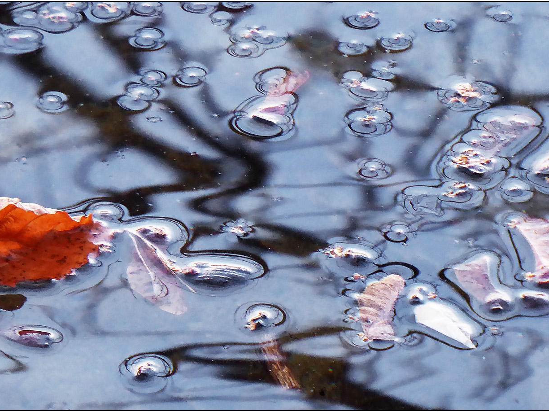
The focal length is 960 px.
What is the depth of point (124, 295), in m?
0.30
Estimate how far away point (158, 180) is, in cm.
33.6
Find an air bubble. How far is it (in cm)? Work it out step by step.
Location: (146, 372)
Opposite edges: (121, 373), (173, 370)
Size in pixels = √((173 − 121)² + (373 − 370)²) = 52 px
Physical size ≈ 1.5 cm
Distance from the camera = focal length × physical size ÷ size in pixels = 960 × 1.5 ÷ 52 = 27.7 cm
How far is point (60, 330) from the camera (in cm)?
29.2
